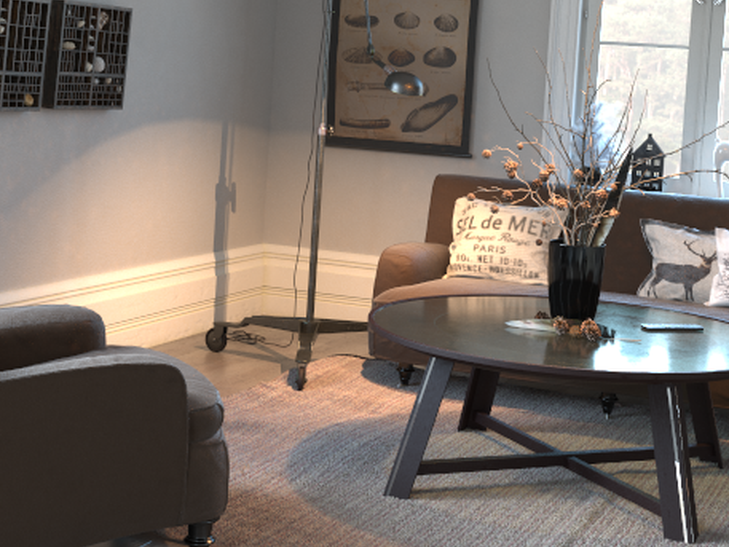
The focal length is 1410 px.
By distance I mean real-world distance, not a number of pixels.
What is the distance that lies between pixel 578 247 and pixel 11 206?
2.19 meters

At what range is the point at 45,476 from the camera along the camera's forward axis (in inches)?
128

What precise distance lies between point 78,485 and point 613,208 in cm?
188

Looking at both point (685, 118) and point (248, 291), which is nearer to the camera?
point (685, 118)

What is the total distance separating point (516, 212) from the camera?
19.2 feet

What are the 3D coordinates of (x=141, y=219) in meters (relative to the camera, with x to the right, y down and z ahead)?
(-0.95, -0.24, 6.13)

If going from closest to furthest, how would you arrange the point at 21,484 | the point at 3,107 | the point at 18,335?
the point at 21,484 → the point at 18,335 → the point at 3,107

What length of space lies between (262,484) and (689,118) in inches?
119

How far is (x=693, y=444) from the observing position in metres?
4.71

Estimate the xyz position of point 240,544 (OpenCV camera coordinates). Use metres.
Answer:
(-0.32, 0.69, 3.76)

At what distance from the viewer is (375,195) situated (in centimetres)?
694

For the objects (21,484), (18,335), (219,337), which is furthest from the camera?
(219,337)

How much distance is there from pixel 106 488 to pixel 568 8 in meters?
3.87

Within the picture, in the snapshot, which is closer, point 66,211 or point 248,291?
point 66,211

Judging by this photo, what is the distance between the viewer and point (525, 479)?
4.49 metres

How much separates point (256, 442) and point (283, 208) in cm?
259

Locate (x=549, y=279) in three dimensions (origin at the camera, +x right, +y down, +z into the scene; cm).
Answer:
(58, 2, 443)

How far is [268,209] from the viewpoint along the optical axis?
23.6 ft

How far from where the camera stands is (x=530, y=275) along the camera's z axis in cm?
577

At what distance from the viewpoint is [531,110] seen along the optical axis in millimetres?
6581

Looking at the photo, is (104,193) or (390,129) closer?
(104,193)

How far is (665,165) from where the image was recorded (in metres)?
6.40

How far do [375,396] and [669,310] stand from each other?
119 cm
